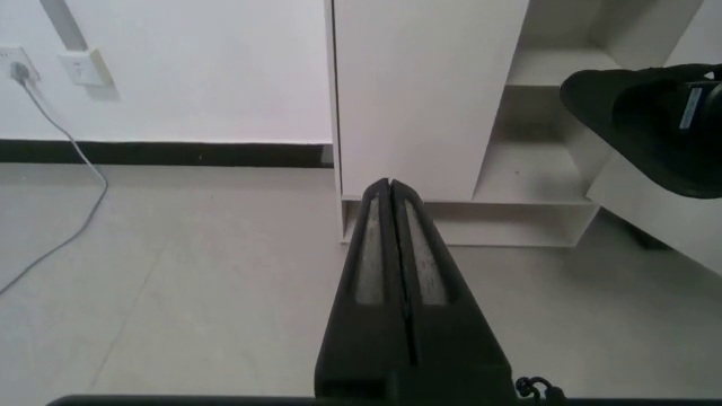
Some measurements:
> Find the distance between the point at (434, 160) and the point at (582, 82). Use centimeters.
27.0 cm
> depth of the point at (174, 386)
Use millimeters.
637 mm
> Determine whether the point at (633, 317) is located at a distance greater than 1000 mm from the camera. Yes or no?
no
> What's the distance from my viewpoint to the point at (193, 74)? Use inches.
34.6 in
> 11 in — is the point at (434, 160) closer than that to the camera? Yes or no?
no
